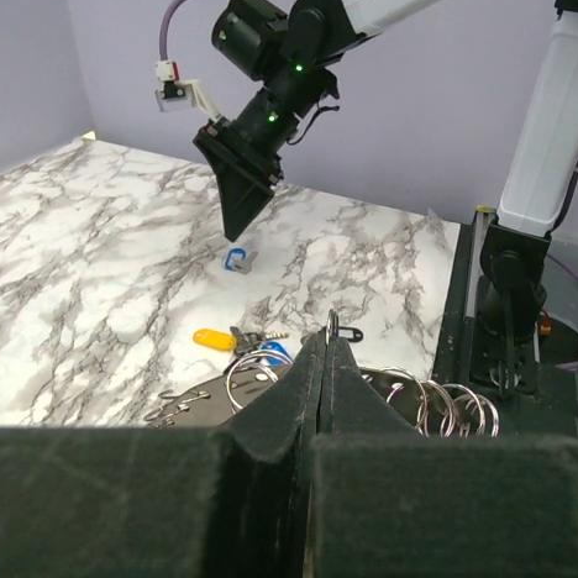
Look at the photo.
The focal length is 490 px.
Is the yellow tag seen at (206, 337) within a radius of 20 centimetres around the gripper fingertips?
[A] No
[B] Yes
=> A
